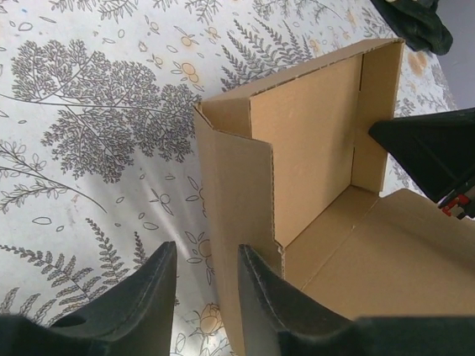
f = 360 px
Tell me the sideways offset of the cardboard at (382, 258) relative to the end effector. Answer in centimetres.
12.4 centimetres right.

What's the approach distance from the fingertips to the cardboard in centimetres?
~5.8 centimetres.

